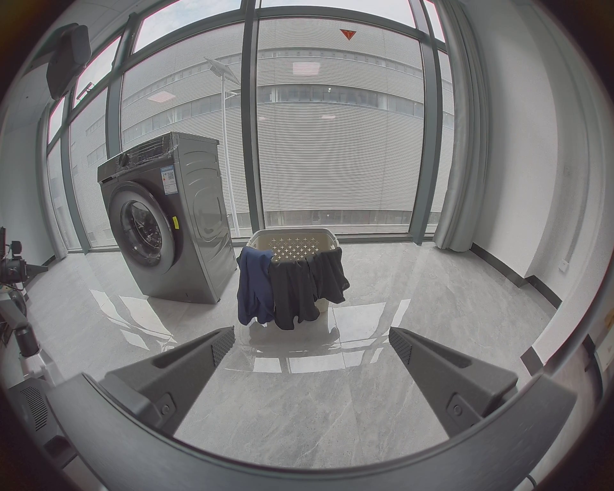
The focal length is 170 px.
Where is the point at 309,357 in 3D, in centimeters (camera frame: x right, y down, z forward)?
(1.0, 43.9, 57.8)

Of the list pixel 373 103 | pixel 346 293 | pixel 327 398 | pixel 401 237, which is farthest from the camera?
pixel 401 237

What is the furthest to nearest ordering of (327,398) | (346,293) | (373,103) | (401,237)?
(401,237) → (373,103) → (346,293) → (327,398)

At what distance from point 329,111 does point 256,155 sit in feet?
2.137

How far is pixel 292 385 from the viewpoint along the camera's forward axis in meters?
0.473

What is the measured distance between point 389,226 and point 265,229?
1180 millimetres

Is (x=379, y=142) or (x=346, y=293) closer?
(x=346, y=293)

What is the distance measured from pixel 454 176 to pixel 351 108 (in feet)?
3.325

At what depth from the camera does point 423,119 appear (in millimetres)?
1067

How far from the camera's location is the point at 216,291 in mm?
807

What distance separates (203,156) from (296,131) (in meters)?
0.754

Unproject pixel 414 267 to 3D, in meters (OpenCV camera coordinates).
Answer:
(0.806, 0.165, 1.113)

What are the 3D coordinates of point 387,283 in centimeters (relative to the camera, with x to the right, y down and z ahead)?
(50.1, 23.9, 96.5)

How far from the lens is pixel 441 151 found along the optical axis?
1.133 m

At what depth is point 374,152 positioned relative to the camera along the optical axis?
1.216 metres

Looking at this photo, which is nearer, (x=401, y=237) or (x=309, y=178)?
(x=309, y=178)

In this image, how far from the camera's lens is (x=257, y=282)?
23.63 inches

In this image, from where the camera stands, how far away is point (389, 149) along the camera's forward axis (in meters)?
1.203

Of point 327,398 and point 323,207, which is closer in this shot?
point 327,398

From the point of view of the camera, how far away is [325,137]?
115.1 centimetres

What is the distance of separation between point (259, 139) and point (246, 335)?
1.306 metres

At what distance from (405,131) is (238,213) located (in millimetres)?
1609

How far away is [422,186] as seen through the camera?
1.284 metres
